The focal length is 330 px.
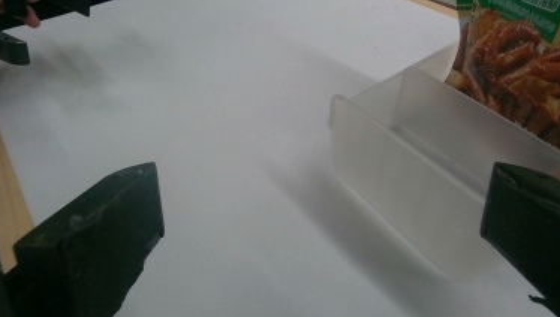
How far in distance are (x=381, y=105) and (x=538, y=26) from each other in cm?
11.3

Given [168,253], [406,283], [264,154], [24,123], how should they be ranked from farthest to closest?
[24,123]
[264,154]
[168,253]
[406,283]

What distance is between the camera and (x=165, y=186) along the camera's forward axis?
27.3 centimetres

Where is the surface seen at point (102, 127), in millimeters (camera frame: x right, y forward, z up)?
(-172, 321, 30)

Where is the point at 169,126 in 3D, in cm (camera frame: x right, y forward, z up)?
(-10.6, 31.7, 3.1)

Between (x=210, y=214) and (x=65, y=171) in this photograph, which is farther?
(x=65, y=171)

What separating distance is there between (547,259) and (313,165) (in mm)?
210

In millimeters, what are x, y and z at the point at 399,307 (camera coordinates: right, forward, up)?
(74, 201, -93)

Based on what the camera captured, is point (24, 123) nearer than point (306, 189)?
No

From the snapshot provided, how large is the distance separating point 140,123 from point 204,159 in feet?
0.279

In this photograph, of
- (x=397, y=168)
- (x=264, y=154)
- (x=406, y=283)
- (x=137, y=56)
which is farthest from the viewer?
(x=137, y=56)

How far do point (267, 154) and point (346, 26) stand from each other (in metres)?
0.232

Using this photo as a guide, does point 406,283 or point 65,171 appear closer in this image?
point 406,283

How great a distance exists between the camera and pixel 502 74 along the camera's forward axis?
8.69 inches

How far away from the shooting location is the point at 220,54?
1.274 feet

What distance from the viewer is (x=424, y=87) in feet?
0.812

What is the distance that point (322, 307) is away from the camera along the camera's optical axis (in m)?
0.204

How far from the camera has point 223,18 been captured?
44.3cm

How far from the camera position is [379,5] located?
1.463 ft

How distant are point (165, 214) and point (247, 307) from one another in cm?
9.8

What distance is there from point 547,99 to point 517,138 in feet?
0.091

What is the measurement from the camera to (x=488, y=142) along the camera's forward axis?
0.217 m

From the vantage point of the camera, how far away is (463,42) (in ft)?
0.865
